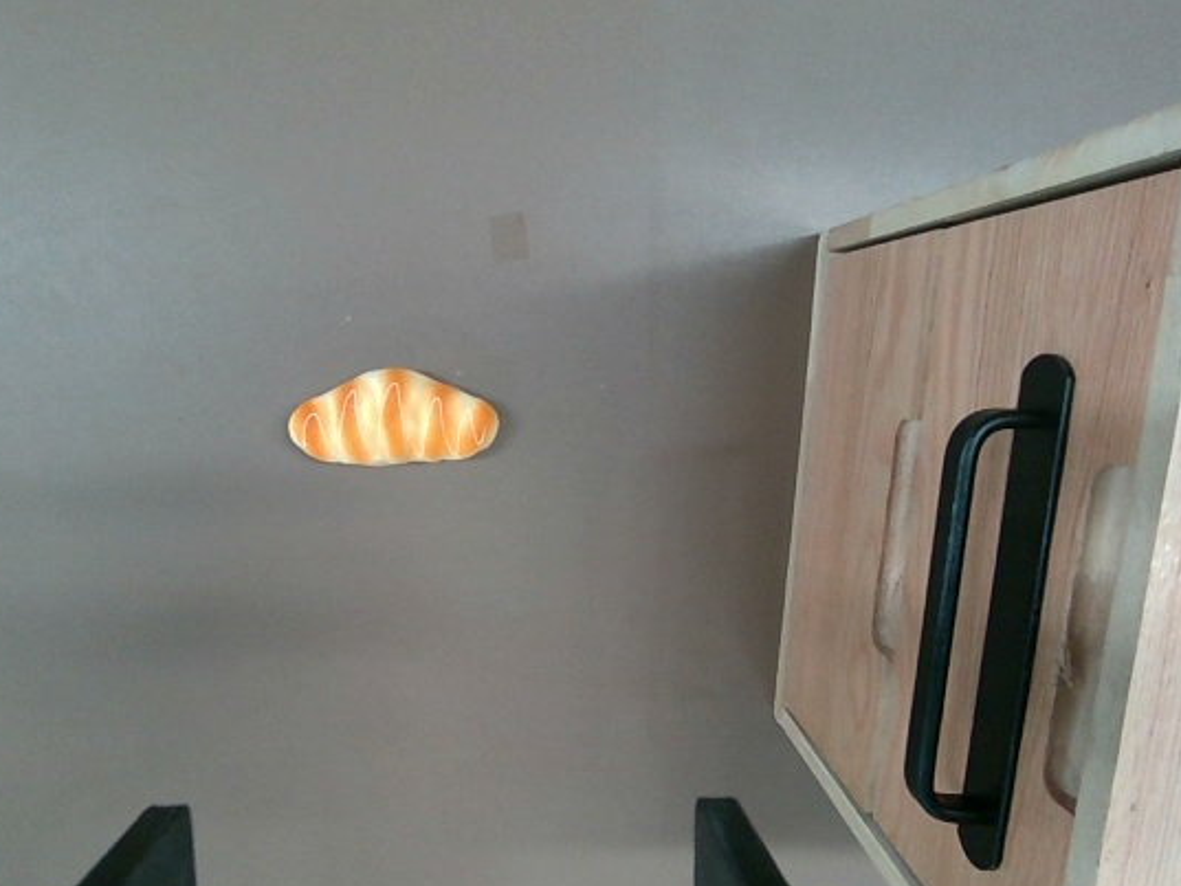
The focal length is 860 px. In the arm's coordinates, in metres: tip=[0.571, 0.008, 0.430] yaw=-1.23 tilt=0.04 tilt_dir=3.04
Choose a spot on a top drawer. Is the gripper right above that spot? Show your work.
Top drawer: at (935, 559)
Where the gripper would land: (490, 455)
Error right in the picture: about 0.182 m
Error up in the picture: about -0.007 m
Picture right, in the arm's axes = (cos(yaw), sin(yaw)) = (cos(-1.23), sin(-1.23)) = (0.334, -0.942)
Picture up, in the arm's axes = (-sin(yaw), cos(yaw)) = (0.942, 0.334)
Move = error right * picture right + error up * picture up = 0.182 * (0.334, -0.942) + (-0.007) * (0.942, 0.334) = (0.054, -0.174) m
Target = tip + move = (0.571, 0.008) + (0.054, -0.174) = (0.625, -0.166) m
Distance to move = sqrt(0.054^2 + (-0.174)^2) = 0.182 m
Lined up (within 0.02 m)? 0.182 >= 0.02, so no
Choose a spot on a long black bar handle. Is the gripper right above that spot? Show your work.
Long black bar handle: at (990, 614)
Where the gripper would land: (490, 455)
Error right in the picture: about 0.208 m
Error up in the picture: about -0.031 m
Picture right, in the arm's axes = (cos(yaw), sin(yaw)) = (cos(-1.23), sin(-1.23)) = (0.334, -0.942)
Picture up, in the arm's axes = (-sin(yaw), cos(yaw)) = (0.942, 0.334)
Move = error right * picture right + error up * picture up = 0.208 * (0.334, -0.942) + (-0.031) * (0.942, 0.334) = (0.040, -0.206) m
Target = tip + move = (0.571, 0.008) + (0.040, -0.206) = (0.611, -0.198) m
Distance to move = sqrt(0.040^2 + (-0.206)^2) = 0.210 m
Lined up (within 0.02 m)? 0.210 >= 0.02, so no
